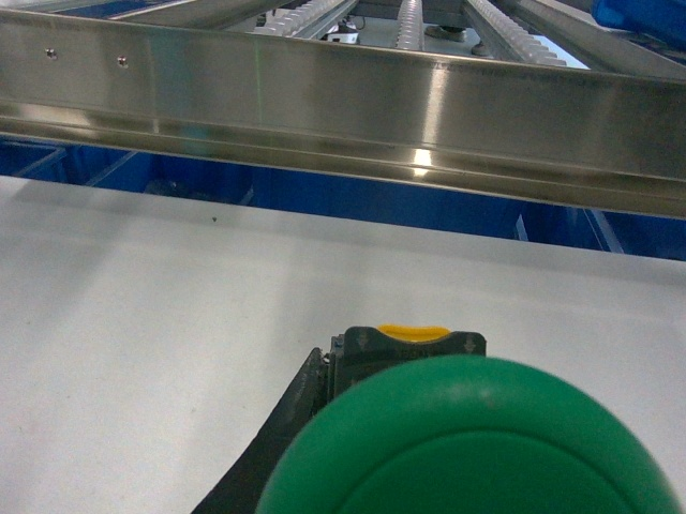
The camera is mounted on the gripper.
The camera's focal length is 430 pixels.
**Question:** Need the closer of pixel (x=463, y=338) and pixel (x=161, y=138) to the camera. Format: JSON
**Answer:** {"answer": "pixel (x=463, y=338)"}

**Question:** Need the closer of pixel (x=371, y=161) and pixel (x=617, y=53) to the camera. Format: JSON
**Answer:** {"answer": "pixel (x=371, y=161)"}

**Question:** How far is pixel (x=617, y=53) away from pixel (x=396, y=270)? I need it in mm. Format: JSON
**Answer:** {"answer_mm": 327}

**Question:** How much distance separates the camera from pixel (x=396, y=270)? I need it in mm. Format: JSON
**Answer:** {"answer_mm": 390}

**Question:** I want to know how far pixel (x=463, y=338) is from pixel (x=319, y=272). I need it in mm. Format: JSON
**Answer:** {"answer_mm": 297}

**Question:** Could you estimate how far pixel (x=75, y=136) is from the camera? I need it in mm. Format: JSON
**Answer:** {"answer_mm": 358}

